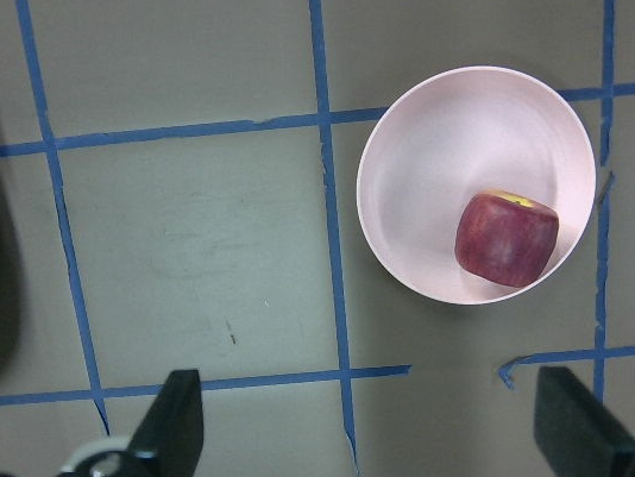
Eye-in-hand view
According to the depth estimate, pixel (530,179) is 47.6 cm from the camera.
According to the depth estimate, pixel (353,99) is 46.9 cm from the camera.
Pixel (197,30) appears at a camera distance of 46.1 cm.
